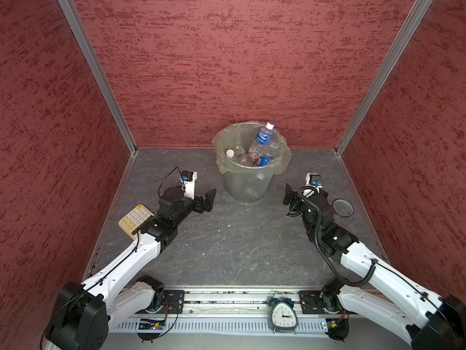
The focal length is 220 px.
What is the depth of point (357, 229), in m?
0.941
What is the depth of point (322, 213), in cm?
55.1
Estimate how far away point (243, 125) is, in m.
0.942
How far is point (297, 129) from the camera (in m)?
1.167
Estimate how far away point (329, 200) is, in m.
1.027
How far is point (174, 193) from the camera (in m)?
0.621
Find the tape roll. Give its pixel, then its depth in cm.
(342, 208), 100.3 cm
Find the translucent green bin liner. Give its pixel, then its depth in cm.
(249, 145), 97.2 cm
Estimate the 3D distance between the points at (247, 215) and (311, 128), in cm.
58.7
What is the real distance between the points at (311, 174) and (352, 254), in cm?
24.2
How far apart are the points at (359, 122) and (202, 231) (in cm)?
94.0
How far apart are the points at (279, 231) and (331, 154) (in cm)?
58.3
